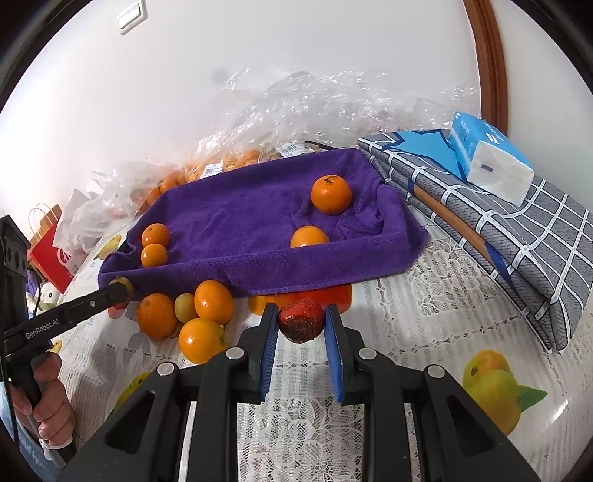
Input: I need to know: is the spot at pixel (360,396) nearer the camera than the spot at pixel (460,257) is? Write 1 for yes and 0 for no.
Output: 1
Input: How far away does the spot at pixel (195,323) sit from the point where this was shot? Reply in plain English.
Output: Looks like 5 inches.
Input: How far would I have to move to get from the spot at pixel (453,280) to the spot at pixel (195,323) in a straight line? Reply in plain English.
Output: About 8 inches apart.
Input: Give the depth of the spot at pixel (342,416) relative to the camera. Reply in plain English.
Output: The camera is 4 inches from the spot at pixel (342,416).
